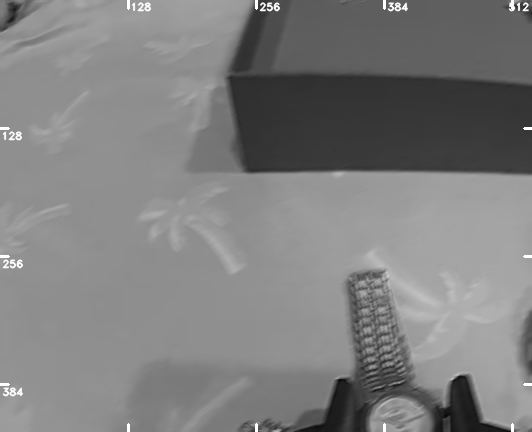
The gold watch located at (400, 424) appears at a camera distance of 111 millimetres.
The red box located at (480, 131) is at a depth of 177 millimetres.
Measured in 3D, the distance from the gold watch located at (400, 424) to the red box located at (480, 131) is 121 millimetres.
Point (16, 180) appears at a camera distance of 233 millimetres.
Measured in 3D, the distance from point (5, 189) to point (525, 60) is 303 millimetres.
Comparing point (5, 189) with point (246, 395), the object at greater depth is point (5, 189).
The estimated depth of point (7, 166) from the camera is 244 millimetres.
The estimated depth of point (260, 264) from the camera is 174 millimetres.
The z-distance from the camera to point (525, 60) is 256 millimetres.
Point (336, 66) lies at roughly 263 millimetres from the camera.
